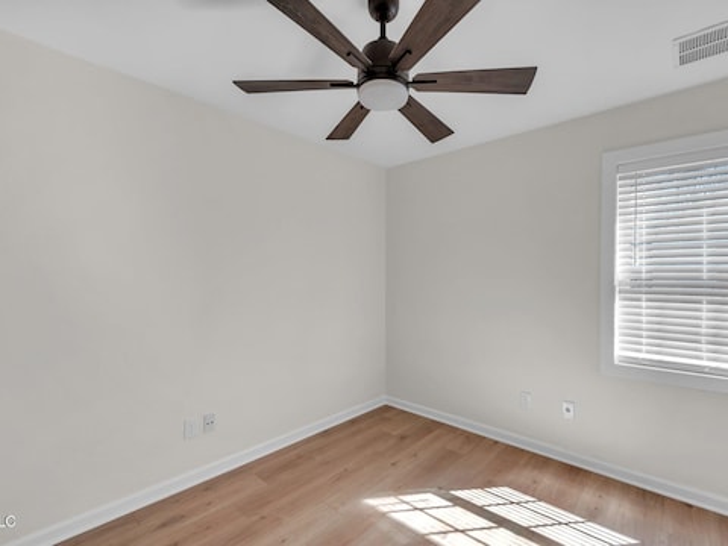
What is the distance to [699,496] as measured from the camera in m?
2.00

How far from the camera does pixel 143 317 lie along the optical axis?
225 centimetres

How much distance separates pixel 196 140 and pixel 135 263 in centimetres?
87

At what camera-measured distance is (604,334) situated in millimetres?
2355

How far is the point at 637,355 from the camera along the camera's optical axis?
2244 millimetres

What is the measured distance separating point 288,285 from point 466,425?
193 cm

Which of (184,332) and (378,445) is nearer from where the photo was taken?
(184,332)

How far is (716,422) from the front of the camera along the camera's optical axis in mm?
1960

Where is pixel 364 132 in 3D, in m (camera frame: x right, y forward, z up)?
(0.02, 2.89, 1.10)

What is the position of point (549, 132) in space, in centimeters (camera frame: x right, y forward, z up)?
(139, 264, 105)

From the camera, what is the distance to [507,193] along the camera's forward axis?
288 centimetres

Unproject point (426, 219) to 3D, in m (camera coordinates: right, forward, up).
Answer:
(0.61, 3.45, 0.51)

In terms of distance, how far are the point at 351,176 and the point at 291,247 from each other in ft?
3.18

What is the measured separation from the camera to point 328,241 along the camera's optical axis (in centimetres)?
328

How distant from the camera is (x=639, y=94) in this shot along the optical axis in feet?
7.06

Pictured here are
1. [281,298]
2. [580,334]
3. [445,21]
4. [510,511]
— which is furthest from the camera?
[281,298]

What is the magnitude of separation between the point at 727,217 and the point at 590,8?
1.44 metres

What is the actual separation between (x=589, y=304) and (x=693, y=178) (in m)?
0.96

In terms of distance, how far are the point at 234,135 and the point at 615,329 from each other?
2924 millimetres

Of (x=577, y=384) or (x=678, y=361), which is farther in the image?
(x=577, y=384)

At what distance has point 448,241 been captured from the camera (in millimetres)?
3286

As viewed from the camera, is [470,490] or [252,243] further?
[252,243]

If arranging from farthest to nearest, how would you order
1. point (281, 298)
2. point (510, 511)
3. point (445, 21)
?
point (281, 298) → point (510, 511) → point (445, 21)
